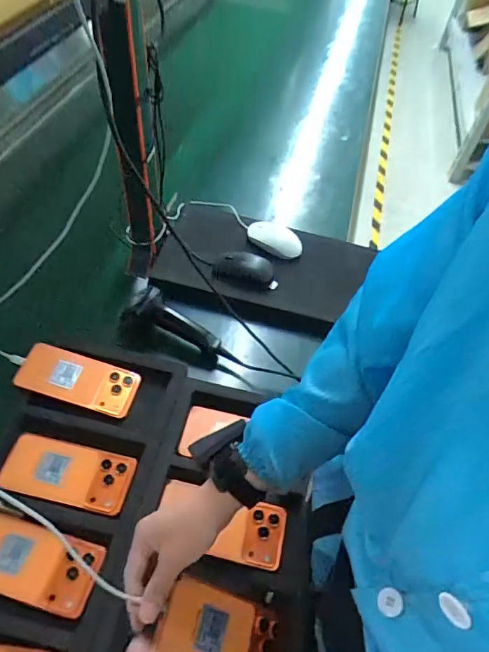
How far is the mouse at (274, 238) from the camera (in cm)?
85.5
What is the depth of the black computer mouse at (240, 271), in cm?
80.4
